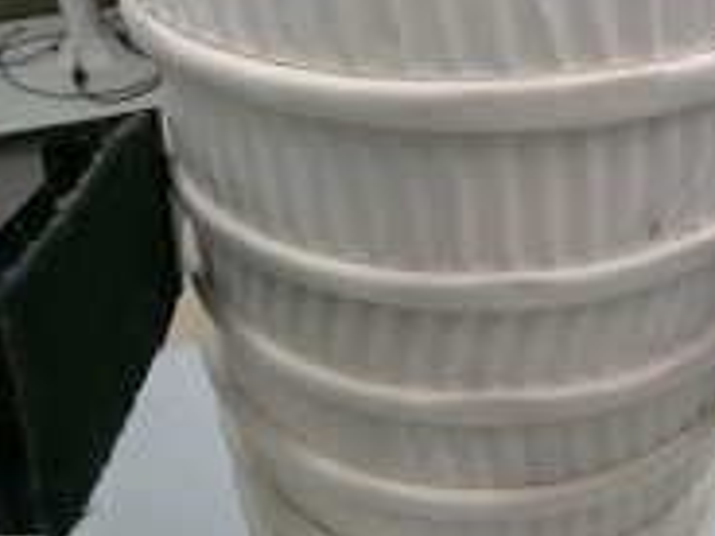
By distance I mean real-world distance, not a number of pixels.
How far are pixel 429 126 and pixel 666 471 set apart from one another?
2.13 inches

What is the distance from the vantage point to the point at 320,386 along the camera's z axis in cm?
9.0

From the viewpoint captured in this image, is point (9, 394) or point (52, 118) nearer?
point (9, 394)

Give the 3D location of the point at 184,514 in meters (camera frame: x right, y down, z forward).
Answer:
(-0.074, 0.107, 0.383)

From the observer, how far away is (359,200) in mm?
76

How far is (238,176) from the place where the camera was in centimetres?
8.3

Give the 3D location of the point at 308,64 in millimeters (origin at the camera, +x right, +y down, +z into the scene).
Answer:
(-4, -17, 70)

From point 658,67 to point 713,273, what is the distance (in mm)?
27

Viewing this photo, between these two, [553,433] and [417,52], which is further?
[553,433]

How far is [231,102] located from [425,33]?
0.02 meters

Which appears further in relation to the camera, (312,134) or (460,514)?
(460,514)

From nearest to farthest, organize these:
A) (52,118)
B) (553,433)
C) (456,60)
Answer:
(456,60) → (553,433) → (52,118)

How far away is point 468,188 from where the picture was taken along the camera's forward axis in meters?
0.07

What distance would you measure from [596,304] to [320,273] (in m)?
0.03

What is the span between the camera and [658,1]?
0.209 ft

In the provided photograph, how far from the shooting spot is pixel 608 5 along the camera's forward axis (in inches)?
2.49

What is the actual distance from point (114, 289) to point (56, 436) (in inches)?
0.70

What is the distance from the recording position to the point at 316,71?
7.0 centimetres

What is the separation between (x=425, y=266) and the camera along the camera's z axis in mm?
78

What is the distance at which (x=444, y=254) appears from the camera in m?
0.08

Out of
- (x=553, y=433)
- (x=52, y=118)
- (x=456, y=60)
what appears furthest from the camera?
(x=52, y=118)

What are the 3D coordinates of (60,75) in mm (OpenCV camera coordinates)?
(-732, -480, 2114)
